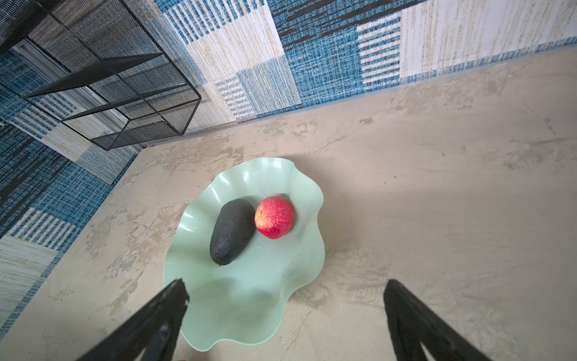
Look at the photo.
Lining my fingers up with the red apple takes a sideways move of 1.1 centimetres to the left.
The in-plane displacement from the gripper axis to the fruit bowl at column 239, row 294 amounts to 6.0 centimetres to the left and 16.7 centimetres down.
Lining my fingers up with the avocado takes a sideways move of 6.9 centimetres to the left.
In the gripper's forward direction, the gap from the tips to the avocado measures 16.9 centimetres.
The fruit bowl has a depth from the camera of 27.5 centimetres.
